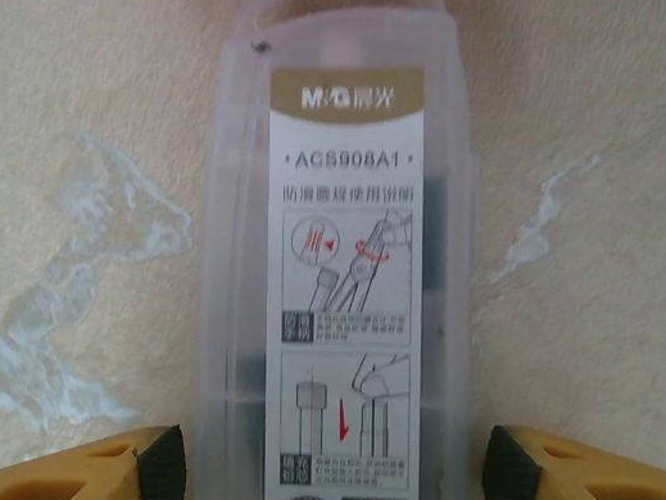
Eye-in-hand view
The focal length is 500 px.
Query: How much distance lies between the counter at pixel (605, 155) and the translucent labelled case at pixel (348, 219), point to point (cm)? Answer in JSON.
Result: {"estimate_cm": 4.9}
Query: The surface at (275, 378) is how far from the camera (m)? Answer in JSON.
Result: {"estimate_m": 0.083}
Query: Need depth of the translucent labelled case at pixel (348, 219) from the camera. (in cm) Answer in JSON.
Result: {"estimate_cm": 8.3}
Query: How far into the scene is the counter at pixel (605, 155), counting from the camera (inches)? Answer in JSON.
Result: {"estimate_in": 3.5}
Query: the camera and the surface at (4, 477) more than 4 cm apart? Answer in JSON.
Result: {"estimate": true}
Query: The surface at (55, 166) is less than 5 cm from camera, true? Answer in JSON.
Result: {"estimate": false}
